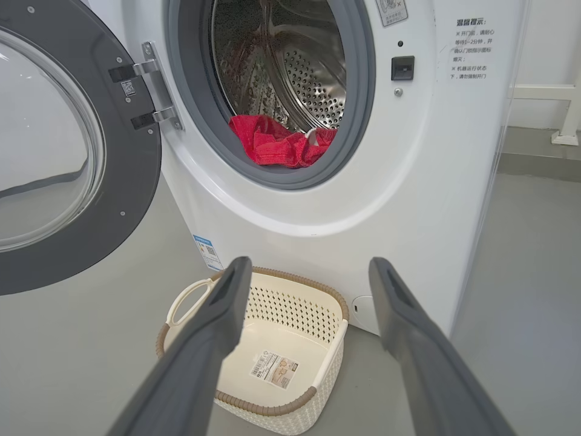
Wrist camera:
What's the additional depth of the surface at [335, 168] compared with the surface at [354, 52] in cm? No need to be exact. approx. 9 centimeters
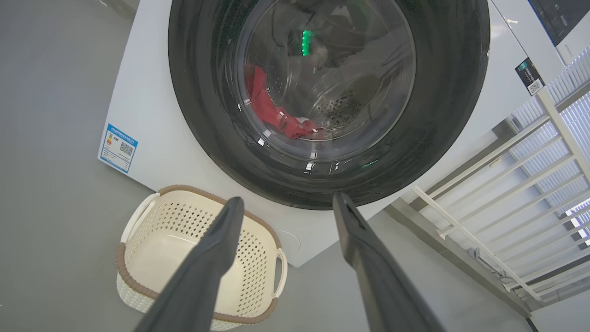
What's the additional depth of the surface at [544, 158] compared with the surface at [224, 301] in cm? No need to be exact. approx. 71 centimeters
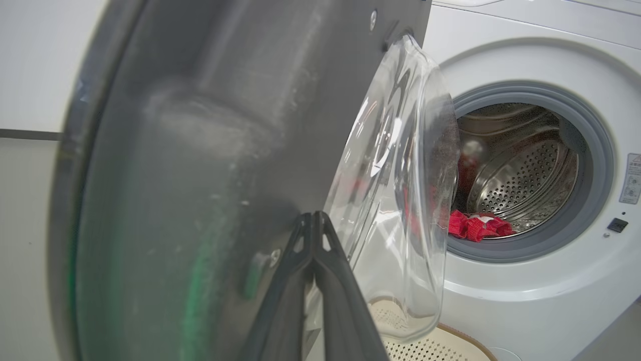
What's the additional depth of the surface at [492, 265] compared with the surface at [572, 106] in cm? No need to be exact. approx. 12 centimeters
